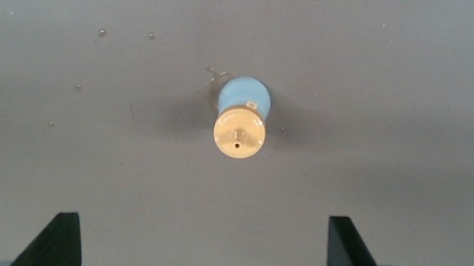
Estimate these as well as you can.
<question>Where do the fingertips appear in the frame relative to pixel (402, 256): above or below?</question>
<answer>The fingertips appear above pixel (402, 256) in the frame.</answer>
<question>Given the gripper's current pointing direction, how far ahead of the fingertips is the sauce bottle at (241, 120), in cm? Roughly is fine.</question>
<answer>26 centimeters or so.</answer>
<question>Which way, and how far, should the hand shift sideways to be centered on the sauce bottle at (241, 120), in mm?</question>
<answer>I'd say 20 millimeters right.</answer>
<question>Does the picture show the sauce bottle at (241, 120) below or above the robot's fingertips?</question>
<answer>The sauce bottle at (241, 120) appears above the robot's fingertips in the picture.</answer>
